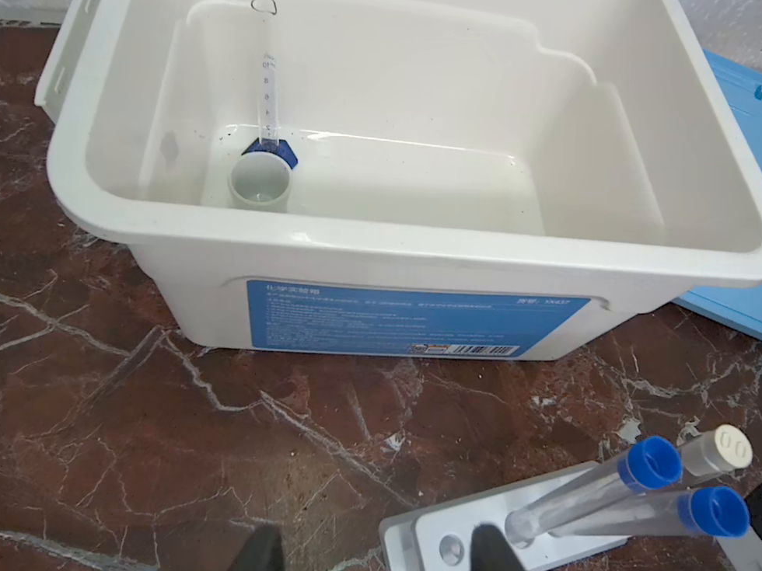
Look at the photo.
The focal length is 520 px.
- If you cut the photo in half but wanted to keep the blue lid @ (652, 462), which half would you throw away, left or right?
A: left B: right
- A
- As a diptych made by cutting this image in two, which panel shows the part of the white bin @ (528, 180), right or left?
A: left B: right
- B
